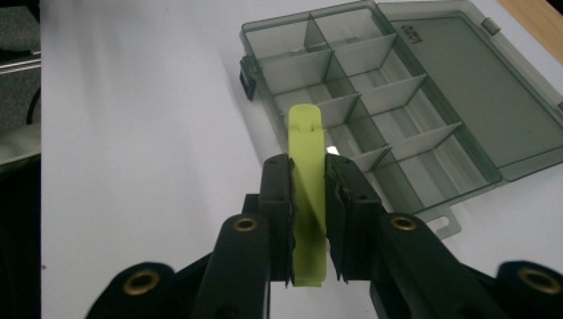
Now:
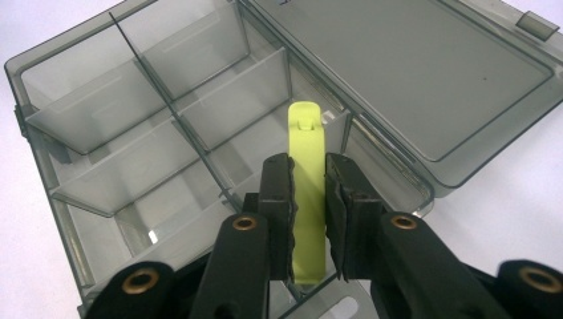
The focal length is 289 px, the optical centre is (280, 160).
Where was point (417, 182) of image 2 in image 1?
[489, 173]
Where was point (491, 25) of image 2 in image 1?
[542, 101]
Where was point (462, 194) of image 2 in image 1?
[500, 196]
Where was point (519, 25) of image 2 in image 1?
[559, 106]
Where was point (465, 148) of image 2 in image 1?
[510, 168]
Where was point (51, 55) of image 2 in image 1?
[268, 28]
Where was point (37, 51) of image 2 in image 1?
[262, 23]
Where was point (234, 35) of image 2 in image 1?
[381, 53]
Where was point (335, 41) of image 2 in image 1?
[439, 79]
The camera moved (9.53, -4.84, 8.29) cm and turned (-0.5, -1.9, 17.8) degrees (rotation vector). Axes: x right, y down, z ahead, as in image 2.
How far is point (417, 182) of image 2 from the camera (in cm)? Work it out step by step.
Same point in image 1: (489, 173)
Lens distortion: small
Without the rotation = (489, 173) rotated by (0.5, 1.9, -17.8) degrees = (497, 103)
Disparity in x = 497 - 417 = 80 px
Pixels from centre = 497 - 280 = 217 px
Depth = (focal length * move right - pixels from centre * move ahead) / disparity = (289 * 9.53 - 217 * 8.29) / 80 = (2754.17 - 1798.93) / 80 = 955.24 / 80 = 11.9 cm
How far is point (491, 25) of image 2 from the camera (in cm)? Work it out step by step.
Same point in image 1: (542, 101)
Lens distortion: small
Without the rotation = (542, 101) rotated by (0.5, 1.9, -17.8) degrees = (528, 15)
Disparity in x = 528 - 491 = 37 px
Pixels from centre = 528 - 280 = 248 px
Depth = (focal length * move right - pixels from centre * move ahead) / disparity = (289 * 9.53 - 248 * 8.29) / 37 = (2754.17 - 2055.92) / 37 = 698.25 / 37 = 18.9 cm
